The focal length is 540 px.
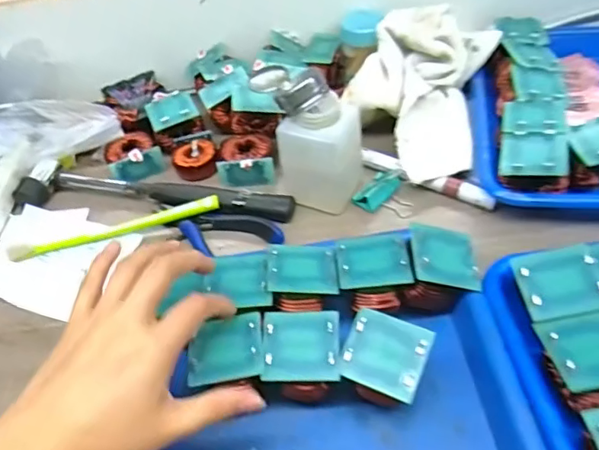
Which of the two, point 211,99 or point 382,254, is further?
point 211,99

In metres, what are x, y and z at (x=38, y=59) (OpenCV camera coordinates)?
(-0.282, -0.179, 0.569)

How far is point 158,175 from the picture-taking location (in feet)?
1.73

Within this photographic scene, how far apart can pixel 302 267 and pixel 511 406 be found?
15.2 centimetres

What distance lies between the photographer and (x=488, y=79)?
1.724 feet

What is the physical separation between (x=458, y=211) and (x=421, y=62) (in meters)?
0.16

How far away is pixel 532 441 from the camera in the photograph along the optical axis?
0.968 feet

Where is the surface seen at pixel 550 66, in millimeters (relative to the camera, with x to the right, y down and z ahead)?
(223, -140, 490)

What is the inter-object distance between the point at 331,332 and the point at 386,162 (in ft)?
0.67

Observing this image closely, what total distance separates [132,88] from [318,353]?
383 millimetres

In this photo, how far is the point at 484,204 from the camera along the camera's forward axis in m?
0.44

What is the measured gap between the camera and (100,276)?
30.7 centimetres

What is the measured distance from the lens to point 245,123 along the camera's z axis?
0.52 meters

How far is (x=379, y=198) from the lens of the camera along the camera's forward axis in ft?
1.50

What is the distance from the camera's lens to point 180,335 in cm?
28.1

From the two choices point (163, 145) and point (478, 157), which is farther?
point (163, 145)

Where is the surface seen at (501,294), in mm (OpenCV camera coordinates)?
(131, 45, 355)

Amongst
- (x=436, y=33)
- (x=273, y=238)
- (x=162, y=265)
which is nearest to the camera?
(x=162, y=265)

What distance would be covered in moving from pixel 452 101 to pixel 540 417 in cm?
30.7

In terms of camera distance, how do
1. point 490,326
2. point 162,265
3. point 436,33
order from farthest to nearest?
point 436,33, point 490,326, point 162,265

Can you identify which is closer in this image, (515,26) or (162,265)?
(162,265)

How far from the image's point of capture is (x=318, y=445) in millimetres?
329

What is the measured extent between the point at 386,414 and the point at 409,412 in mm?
14
